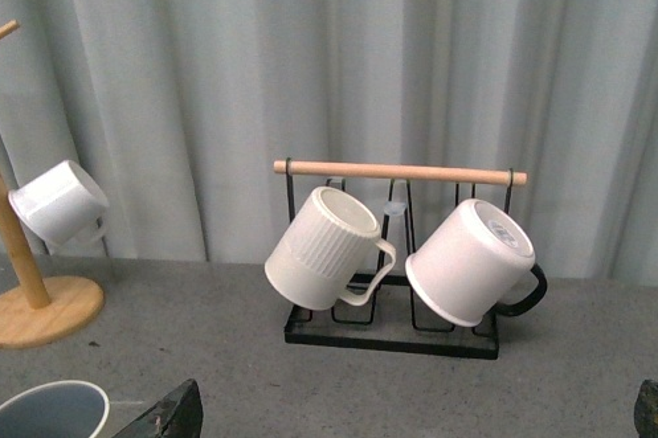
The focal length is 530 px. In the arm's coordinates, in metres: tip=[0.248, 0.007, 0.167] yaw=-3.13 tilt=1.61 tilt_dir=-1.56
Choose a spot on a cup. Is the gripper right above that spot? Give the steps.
Cup: at (313, 265)
Where the gripper would land: below the image
Error right in the image ≈ -0.063 m
Error up in the image ≈ 0.358 m
Image right, in the arm's axes = (cos(yaw), sin(yaw)) = (cos(-3.13), sin(-3.13)) = (-1.000, -0.012)
Image up, in the arm's axes = (-sin(yaw), cos(yaw)) = (0.012, -1.000)
Move = error right · image right + error up · image up = -0.063 · (-1.000, -0.012) + 0.358 · (0.012, -1.000) = (0.067, -0.357) m
Target = tip + move = (0.248, 0.007) + (0.067, -0.357) = (0.315, -0.350) m
Length of the move = √(0.067² + (-0.357)²) = 0.363 m
Lined up (within 0.02 m)? 0.363 ≥ 0.02, so no
